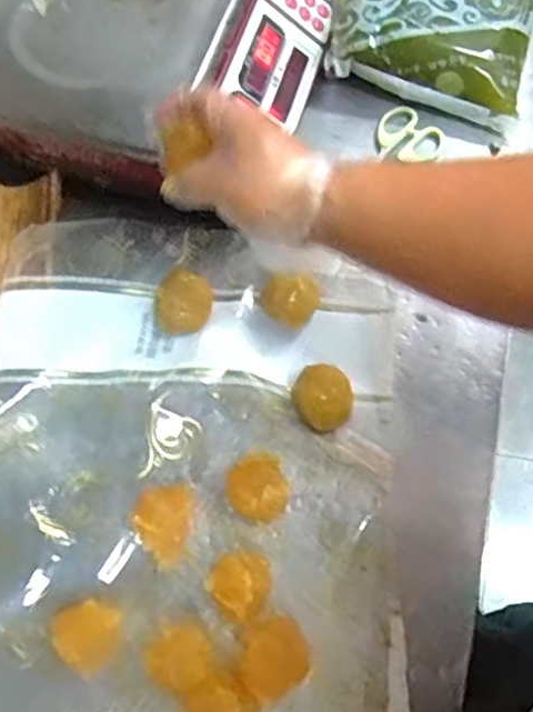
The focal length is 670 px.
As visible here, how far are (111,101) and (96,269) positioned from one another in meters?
0.144

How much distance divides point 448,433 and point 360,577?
0.437 ft

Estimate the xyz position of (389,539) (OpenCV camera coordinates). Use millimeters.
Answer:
(99, 145, 545)

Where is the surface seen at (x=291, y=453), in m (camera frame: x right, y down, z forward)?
(0.022, 0.080, 0.572)

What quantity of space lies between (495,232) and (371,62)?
344 millimetres

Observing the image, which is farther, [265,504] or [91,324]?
[91,324]

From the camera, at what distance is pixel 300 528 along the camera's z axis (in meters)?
0.557

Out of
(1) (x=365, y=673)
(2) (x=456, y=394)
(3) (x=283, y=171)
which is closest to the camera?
(3) (x=283, y=171)

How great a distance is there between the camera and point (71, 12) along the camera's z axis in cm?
61.2

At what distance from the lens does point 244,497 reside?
52.8 cm

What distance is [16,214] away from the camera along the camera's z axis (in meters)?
0.647

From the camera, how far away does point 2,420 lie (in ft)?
1.943

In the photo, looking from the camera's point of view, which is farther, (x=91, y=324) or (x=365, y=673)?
(x=91, y=324)

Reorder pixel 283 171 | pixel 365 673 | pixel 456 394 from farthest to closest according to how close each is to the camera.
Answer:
pixel 456 394, pixel 365 673, pixel 283 171

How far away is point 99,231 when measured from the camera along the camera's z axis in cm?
59.5

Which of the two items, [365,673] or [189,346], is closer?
[365,673]

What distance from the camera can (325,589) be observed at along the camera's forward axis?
0.540 m

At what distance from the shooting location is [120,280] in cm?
61.5

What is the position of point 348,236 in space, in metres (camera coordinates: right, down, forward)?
(0.052, -0.076, 0.419)

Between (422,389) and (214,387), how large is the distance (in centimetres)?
17.8

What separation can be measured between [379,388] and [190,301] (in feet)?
0.593

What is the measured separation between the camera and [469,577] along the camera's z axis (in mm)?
535

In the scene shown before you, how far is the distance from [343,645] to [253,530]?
0.110 meters
